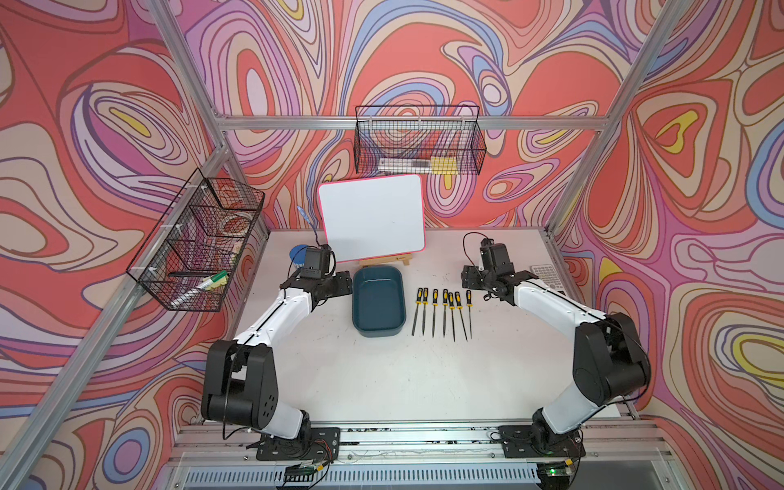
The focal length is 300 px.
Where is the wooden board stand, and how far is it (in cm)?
(406, 259), 108.5 cm
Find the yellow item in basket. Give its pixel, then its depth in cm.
(437, 163), 92.3 cm
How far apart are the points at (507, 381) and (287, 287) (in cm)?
66.2
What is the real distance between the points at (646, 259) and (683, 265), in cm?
10.2
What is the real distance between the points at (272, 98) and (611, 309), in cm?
120.6
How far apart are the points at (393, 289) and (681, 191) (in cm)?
79.7
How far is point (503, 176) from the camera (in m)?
1.085
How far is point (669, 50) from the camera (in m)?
0.731
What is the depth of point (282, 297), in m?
0.587
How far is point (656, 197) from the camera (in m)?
0.761
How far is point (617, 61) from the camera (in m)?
0.801
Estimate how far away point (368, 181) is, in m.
0.986
